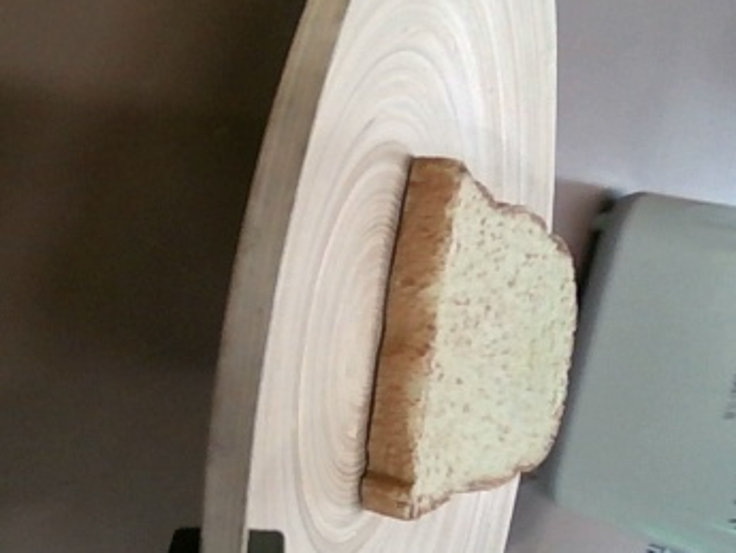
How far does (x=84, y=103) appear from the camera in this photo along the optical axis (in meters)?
0.208

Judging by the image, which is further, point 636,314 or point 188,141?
point 636,314

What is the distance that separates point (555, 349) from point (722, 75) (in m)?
0.633

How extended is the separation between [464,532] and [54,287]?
19.5 centimetres

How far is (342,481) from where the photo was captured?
0.784 feet

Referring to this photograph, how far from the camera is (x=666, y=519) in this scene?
583mm

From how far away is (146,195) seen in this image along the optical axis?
23.3 centimetres

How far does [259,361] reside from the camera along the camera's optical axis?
0.124 m

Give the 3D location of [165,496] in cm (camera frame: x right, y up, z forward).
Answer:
(-6.7, -7.3, 26.7)

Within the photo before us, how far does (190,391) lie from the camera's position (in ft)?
0.878

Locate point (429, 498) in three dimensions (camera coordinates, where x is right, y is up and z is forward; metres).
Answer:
(0.019, -0.069, 0.260)

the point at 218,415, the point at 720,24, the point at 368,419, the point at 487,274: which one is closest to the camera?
the point at 218,415

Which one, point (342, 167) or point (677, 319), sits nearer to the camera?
point (342, 167)

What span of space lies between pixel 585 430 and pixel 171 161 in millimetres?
450

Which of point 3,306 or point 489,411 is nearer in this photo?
point 3,306

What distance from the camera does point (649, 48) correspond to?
2.087 ft

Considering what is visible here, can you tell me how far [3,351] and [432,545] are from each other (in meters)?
0.174

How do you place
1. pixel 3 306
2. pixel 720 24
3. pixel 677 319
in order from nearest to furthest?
1. pixel 3 306
2. pixel 677 319
3. pixel 720 24

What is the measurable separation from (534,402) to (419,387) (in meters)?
0.109

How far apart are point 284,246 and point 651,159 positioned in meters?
0.645

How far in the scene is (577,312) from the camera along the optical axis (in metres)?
0.621

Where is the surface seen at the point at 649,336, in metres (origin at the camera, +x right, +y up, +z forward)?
(0.191, -0.041, 0.589)

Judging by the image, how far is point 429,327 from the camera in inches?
9.84
